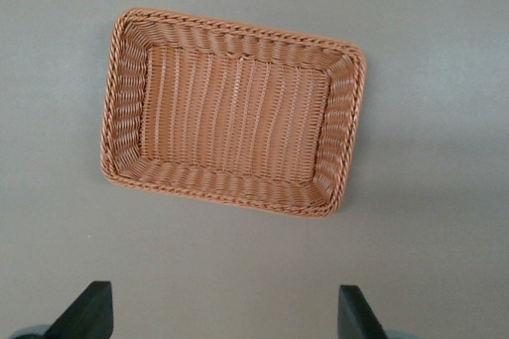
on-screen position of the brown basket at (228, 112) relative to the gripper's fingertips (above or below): above
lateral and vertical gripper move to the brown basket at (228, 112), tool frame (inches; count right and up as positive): -0.9, 3.9
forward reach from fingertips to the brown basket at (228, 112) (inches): 17.0
